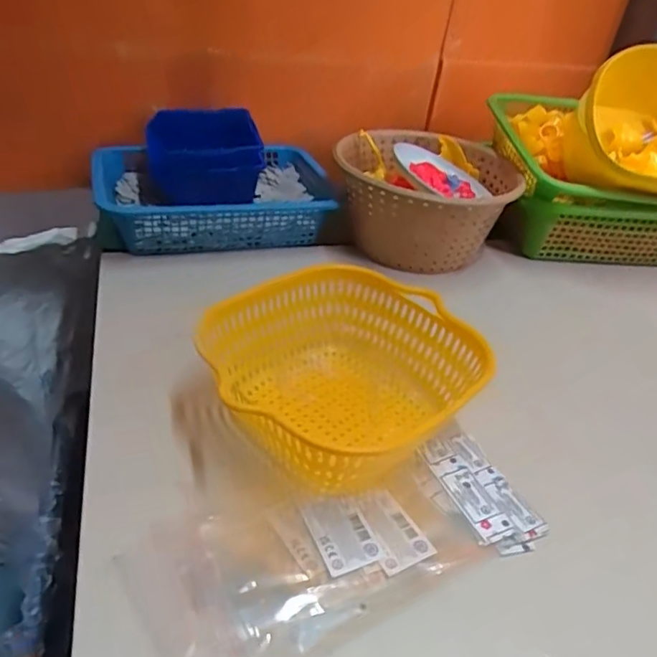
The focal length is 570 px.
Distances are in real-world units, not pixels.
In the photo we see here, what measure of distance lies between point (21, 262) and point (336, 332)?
0.46 metres

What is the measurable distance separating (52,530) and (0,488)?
1.000ft

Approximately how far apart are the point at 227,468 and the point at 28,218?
0.51m

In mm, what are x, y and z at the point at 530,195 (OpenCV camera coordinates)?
(251, -166, 709)

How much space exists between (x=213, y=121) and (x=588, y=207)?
488mm

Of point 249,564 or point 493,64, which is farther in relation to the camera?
point 493,64

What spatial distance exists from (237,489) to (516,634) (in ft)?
0.68

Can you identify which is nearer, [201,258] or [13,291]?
[201,258]

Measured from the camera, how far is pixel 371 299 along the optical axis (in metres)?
0.53

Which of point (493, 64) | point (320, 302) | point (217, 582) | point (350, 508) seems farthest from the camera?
point (493, 64)

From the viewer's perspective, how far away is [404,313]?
51.2 centimetres

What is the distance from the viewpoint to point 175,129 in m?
0.73

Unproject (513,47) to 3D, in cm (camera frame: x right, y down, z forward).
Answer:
(29.8, -45.3, 91.9)

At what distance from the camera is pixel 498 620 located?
35.8cm

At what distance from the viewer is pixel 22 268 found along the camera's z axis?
753mm

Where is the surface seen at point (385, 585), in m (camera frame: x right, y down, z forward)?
(0.036, 0.163, 0.360)

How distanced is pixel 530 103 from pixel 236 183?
435mm

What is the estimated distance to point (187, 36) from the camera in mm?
645

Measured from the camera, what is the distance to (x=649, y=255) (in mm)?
771

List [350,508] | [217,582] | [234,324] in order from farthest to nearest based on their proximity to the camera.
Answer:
1. [234,324]
2. [350,508]
3. [217,582]

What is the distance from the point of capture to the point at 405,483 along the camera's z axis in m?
0.43

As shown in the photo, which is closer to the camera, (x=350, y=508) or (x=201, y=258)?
(x=350, y=508)

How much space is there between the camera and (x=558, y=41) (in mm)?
943
